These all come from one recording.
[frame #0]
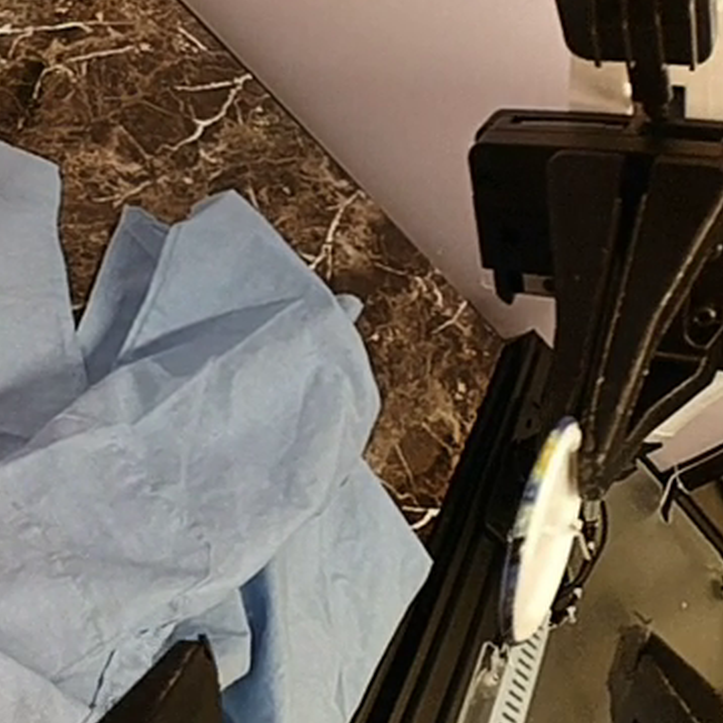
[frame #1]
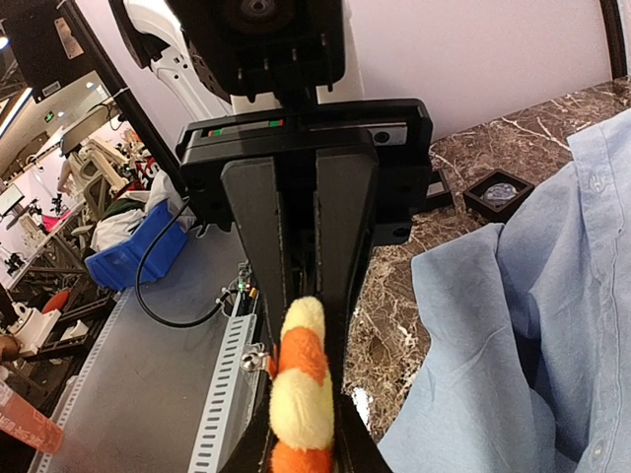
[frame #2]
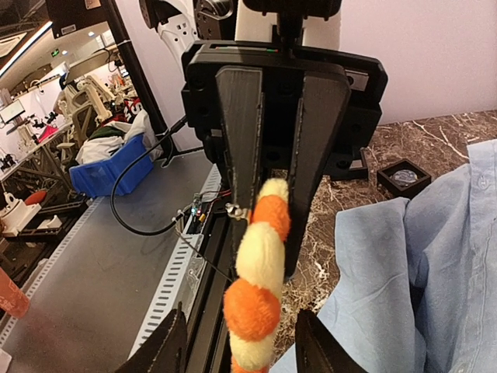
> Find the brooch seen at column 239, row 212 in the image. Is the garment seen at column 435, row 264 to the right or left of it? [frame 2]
right
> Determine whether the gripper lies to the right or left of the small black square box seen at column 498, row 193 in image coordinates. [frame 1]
left
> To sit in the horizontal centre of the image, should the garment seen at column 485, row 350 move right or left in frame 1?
left
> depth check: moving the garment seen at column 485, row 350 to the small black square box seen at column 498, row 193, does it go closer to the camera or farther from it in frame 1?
farther
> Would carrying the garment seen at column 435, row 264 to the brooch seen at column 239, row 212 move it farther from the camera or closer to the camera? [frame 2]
closer
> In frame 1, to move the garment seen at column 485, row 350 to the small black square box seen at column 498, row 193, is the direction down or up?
up
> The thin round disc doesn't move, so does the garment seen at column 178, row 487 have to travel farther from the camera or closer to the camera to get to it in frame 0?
closer
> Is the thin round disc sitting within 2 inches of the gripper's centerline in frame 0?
yes
